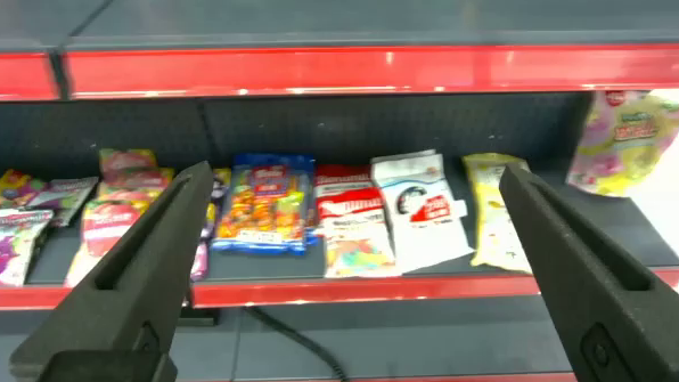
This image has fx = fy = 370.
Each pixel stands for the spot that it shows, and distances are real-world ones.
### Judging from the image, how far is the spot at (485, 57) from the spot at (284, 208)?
around 451 mm

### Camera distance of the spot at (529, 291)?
around 645 mm

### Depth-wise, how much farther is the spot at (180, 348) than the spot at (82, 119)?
around 197 mm

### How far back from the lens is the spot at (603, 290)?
around 79 mm

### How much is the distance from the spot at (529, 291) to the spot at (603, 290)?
around 646 mm

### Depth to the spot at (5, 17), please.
around 368 mm

